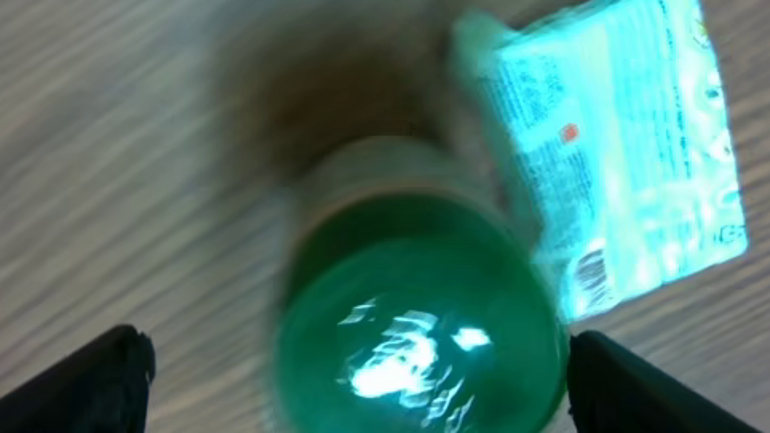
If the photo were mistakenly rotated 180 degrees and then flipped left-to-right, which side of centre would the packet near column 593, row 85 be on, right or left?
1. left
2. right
2
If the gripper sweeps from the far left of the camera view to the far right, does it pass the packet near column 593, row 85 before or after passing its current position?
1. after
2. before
1
